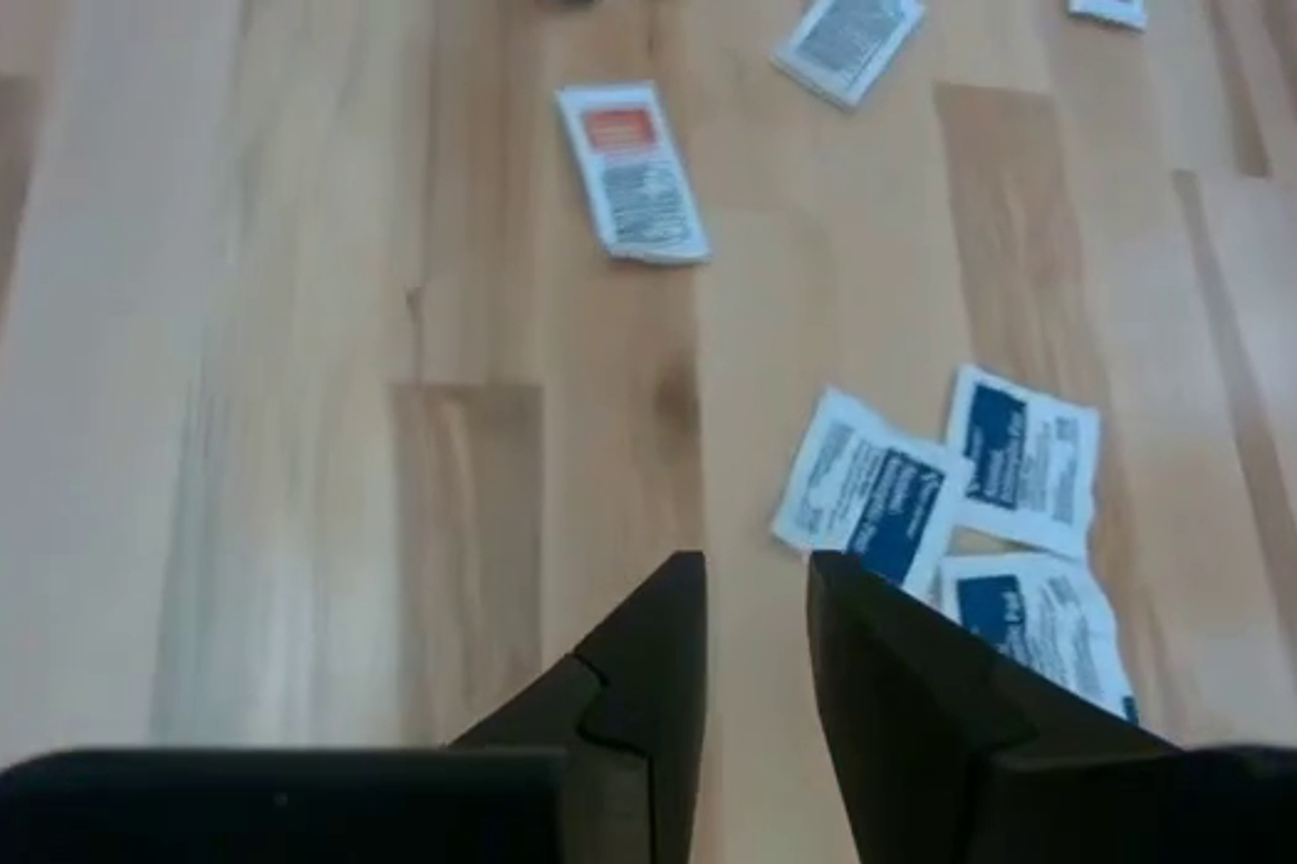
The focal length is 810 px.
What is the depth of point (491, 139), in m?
0.234
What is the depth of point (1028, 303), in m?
0.256
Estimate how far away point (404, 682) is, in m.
0.191
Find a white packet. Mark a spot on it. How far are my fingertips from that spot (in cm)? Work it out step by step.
Where the fingertips would meet: pixel (763, 593), depth ~ 11.0 cm
White packet: pixel (620, 134), depth ~ 24.2 cm
Forward = object depth - fingertip depth = 24.2 - 11.0 = 13.2 cm
Right of the fingertips ~ -3.1 cm
Down from the fingertips ~ -11.5 cm
Total distance = sqrt(forward**2 + right**2 + down**2) = sqrt(13.2**2 + (-3.1)**2 + (-11.5)**2) = 17.8 cm
